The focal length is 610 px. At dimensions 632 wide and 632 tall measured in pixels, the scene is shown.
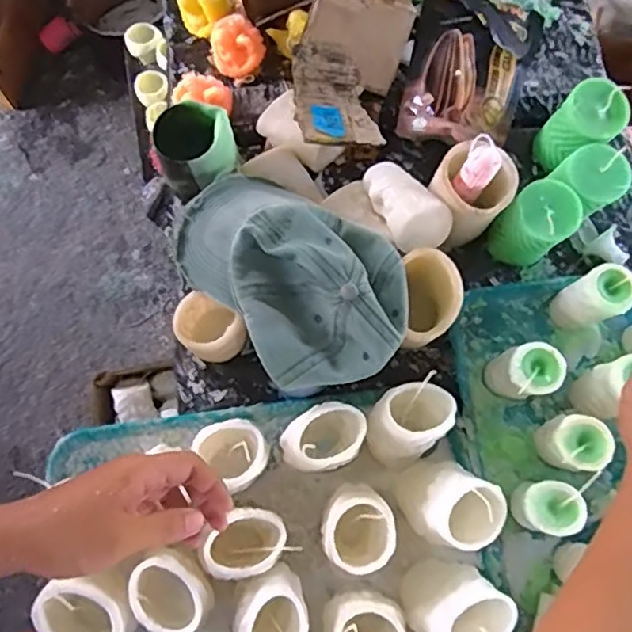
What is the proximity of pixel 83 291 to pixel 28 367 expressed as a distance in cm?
20.3

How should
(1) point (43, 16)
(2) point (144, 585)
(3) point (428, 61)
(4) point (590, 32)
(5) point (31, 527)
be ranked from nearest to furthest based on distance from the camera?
(5) point (31, 527)
(2) point (144, 585)
(3) point (428, 61)
(4) point (590, 32)
(1) point (43, 16)

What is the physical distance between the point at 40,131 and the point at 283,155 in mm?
1024

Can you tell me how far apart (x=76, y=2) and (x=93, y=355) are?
85.9 cm

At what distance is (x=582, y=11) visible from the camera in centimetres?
82.7

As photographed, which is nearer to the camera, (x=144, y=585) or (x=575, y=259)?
(x=144, y=585)

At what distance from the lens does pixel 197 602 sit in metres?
0.547

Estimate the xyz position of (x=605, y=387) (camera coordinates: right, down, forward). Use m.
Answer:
(0.291, 0.071, 0.632)

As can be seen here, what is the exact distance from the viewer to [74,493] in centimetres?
40.4

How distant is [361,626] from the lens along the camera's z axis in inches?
24.29

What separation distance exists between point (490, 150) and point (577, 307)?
194 millimetres

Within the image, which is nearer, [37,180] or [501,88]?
[501,88]

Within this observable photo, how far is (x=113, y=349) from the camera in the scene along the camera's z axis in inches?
53.29

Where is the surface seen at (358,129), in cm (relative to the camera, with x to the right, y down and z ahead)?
(4.9, -21.6, 69.8)

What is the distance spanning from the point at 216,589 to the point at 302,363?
0.241 m

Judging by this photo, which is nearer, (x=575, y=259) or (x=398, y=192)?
(x=398, y=192)

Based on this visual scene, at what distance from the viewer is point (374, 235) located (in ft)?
2.049

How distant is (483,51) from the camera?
2.412 ft

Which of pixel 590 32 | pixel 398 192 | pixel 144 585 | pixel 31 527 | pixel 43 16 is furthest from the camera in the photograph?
pixel 43 16

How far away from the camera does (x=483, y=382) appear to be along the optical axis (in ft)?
2.299

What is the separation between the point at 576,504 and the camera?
574 millimetres

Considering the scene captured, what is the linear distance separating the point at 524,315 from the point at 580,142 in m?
0.206

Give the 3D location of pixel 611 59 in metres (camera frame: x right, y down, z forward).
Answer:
(0.645, -0.561, 1.329)
